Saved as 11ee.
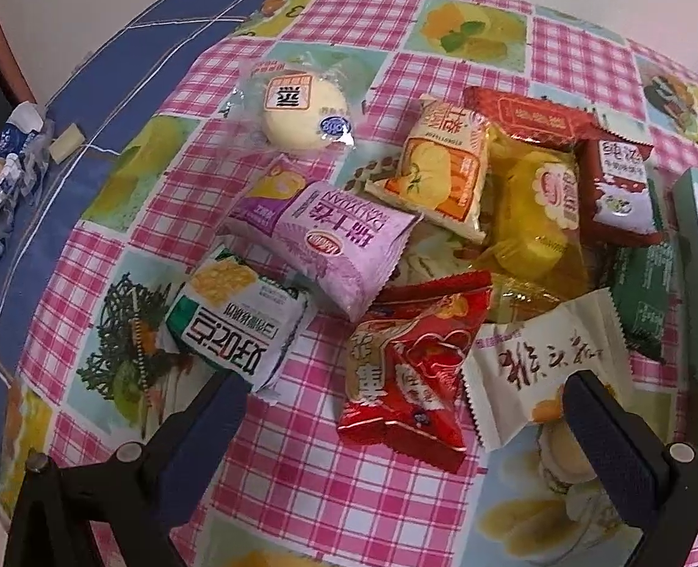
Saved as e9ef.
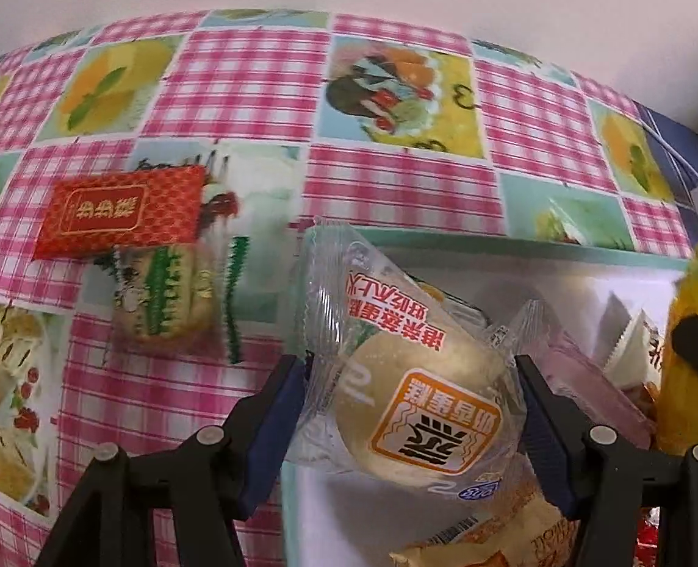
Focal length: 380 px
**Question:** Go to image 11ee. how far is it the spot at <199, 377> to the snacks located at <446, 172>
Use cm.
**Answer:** 17

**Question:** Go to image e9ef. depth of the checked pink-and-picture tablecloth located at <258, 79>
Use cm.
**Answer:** 24

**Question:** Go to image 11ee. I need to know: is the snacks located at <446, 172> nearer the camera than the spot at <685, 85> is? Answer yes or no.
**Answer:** Yes

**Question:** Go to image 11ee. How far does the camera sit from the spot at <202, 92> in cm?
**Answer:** 29

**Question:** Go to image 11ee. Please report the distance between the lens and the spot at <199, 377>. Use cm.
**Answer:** 19

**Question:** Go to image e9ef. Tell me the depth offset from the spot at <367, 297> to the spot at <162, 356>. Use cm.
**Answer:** 6

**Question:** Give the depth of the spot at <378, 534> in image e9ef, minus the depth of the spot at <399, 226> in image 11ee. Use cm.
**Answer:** -5

